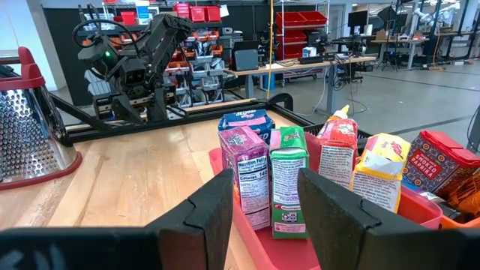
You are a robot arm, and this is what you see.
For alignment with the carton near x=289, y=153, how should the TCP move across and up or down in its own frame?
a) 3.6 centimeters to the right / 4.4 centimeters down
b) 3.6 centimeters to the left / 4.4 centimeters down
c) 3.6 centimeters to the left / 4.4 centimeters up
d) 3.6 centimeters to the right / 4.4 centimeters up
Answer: a) 3.6 centimeters to the right / 4.4 centimeters down
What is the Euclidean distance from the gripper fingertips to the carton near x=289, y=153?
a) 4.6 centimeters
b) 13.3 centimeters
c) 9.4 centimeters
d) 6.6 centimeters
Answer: b) 13.3 centimeters
